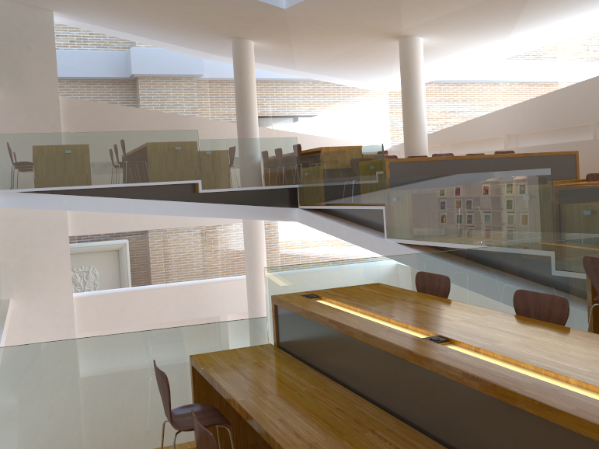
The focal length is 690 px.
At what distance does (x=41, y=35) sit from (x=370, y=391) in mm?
12751

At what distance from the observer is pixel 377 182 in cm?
896

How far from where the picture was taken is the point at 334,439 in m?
2.68

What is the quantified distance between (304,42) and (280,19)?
150 cm

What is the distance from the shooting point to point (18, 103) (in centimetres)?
1362

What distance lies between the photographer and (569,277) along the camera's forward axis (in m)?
5.08

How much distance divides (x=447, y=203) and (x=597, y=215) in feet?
6.76

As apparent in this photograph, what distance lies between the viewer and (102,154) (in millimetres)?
10033

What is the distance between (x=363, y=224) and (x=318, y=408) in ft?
22.5

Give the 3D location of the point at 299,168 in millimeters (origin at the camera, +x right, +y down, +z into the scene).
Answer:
(2, -903, 11025)

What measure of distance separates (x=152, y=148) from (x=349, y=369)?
7591 millimetres

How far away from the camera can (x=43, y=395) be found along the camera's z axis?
406 cm

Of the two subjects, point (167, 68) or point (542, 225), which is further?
point (167, 68)

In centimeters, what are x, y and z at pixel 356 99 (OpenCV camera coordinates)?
(138, -302, 1662)

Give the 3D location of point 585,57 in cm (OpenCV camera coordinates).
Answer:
(456, -267, 1082)

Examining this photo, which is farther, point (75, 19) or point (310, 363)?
point (75, 19)

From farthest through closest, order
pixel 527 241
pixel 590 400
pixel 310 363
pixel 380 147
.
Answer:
pixel 380 147 > pixel 527 241 > pixel 310 363 > pixel 590 400

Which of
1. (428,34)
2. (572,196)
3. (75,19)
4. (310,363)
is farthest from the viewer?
(75,19)

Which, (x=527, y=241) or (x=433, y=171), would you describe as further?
(x=433, y=171)

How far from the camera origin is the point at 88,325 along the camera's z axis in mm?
14349

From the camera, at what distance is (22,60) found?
1362 centimetres

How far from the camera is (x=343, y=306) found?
12.7ft

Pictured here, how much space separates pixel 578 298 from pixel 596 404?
338 cm
